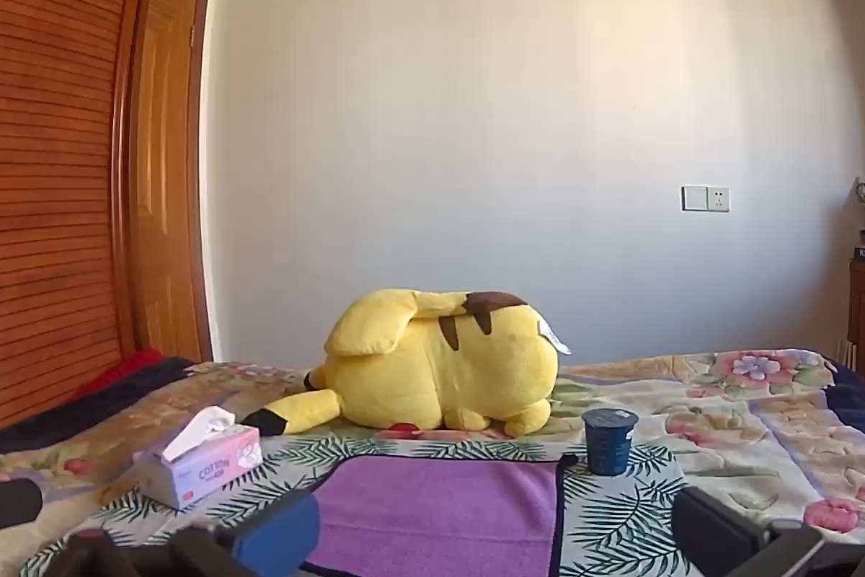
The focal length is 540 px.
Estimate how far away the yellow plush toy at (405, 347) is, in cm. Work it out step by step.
Real size ≈ 20.7 cm
Edge pixels: (405, 423), (406, 291)
Size in the image = √((406 - 405)² + (423 - 291)²) = 132 px
Depth = focal length · real size / size in the image = 540 · 20.7 / 132 = 84.7 cm
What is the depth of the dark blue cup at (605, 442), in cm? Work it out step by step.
Real size ≈ 5.0 cm
Edge pixels: (586, 442), (630, 442)
Size in the image = 630 - 586 = 44 px
Depth = focal length · real size / size in the image = 540 · 5.0 / 44 = 61.4 cm
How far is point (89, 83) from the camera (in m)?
0.716
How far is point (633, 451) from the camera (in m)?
0.658
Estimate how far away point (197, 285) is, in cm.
181.9
